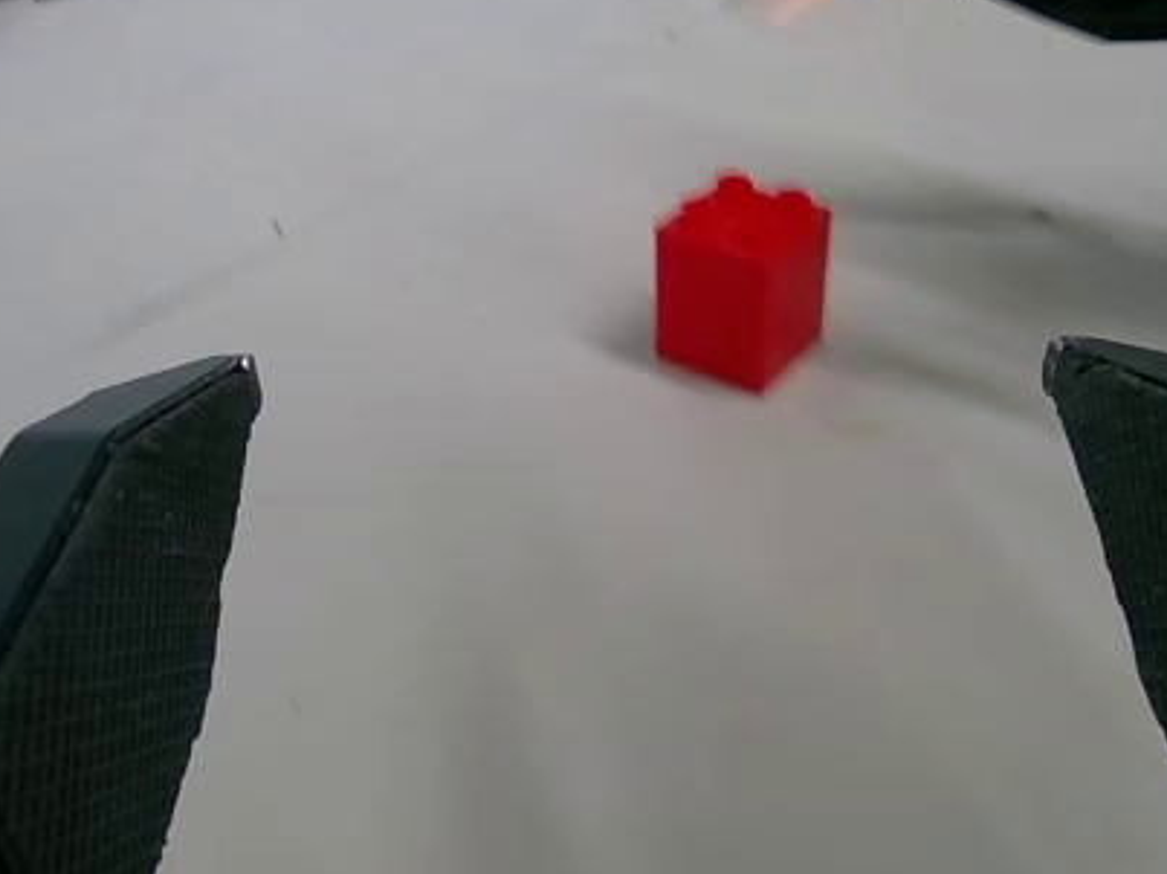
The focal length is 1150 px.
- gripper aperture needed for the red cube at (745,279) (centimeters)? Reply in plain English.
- The true width of the red cube at (745,279) is 4.0 cm.
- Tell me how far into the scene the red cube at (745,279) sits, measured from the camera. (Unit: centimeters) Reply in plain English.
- The z-distance from the camera to the red cube at (745,279) is 24.6 cm.
